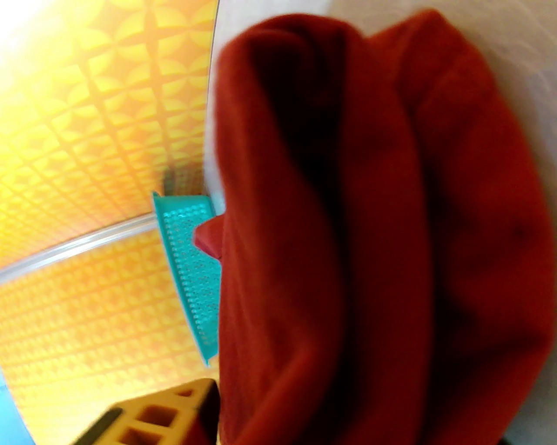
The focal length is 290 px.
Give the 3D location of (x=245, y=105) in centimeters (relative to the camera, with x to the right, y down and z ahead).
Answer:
(-0.8, -2.9, 6.0)

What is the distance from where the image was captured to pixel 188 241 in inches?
20.03

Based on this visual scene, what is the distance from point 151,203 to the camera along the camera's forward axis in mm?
653

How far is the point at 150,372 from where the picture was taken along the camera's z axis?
674 millimetres

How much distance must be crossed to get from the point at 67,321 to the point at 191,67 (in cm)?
75.2

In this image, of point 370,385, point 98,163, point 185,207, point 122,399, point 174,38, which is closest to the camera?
point 370,385

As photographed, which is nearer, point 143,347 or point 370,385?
point 370,385

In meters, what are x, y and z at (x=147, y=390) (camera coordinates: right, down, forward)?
(-0.367, 0.428, 0.660)

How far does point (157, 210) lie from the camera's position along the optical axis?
0.48m

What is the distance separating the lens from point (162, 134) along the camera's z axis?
1.276ft

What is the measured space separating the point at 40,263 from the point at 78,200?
35.1cm

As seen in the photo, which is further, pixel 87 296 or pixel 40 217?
pixel 87 296

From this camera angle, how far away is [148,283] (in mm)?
714

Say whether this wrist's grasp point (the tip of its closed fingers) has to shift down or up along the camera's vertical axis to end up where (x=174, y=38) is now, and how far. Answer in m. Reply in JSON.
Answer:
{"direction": "up", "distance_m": 0.244}

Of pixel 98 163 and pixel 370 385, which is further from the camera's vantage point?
pixel 98 163

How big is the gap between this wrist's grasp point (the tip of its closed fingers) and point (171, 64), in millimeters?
311

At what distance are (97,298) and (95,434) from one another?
78.1 centimetres

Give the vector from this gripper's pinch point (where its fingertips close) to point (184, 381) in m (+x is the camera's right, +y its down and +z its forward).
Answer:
(-0.263, 0.347, 0.604)

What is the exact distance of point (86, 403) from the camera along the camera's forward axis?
0.60 meters

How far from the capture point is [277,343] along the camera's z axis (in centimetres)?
6.0

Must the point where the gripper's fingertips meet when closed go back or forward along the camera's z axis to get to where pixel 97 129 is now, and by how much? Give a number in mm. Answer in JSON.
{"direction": "forward", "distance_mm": 215}

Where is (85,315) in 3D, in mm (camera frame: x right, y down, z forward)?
(-541, 219, 649)

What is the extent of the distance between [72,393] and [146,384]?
0.875ft

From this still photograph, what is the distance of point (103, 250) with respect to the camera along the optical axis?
0.69 meters

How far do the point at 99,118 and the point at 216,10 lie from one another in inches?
7.85

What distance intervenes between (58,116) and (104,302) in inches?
22.75

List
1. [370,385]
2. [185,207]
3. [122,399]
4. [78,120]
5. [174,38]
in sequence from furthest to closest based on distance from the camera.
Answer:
[122,399]
[185,207]
[78,120]
[174,38]
[370,385]
